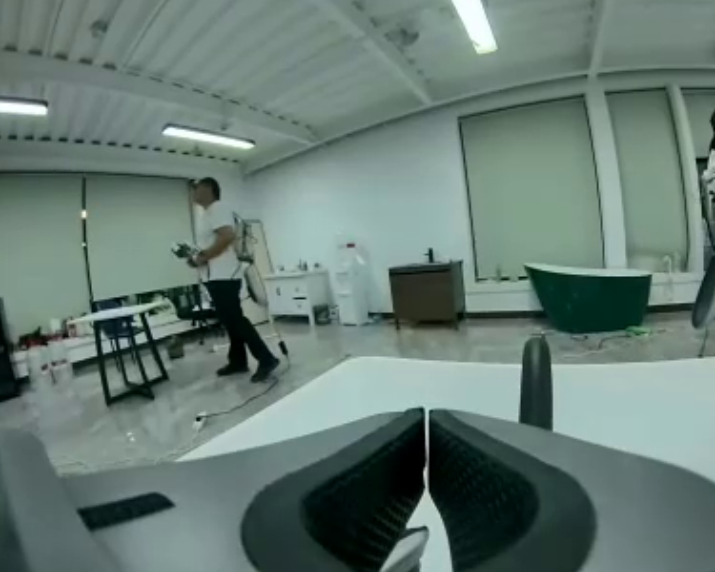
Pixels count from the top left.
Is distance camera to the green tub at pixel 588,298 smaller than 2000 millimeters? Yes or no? no
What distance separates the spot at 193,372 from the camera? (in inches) 155.0 inches
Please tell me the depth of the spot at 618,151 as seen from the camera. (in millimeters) 3076 millimeters
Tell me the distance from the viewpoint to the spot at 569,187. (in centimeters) 362.1 centimeters
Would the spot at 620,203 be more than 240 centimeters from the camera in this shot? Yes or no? yes
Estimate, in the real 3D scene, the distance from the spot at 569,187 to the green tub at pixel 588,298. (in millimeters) 2070 millimeters
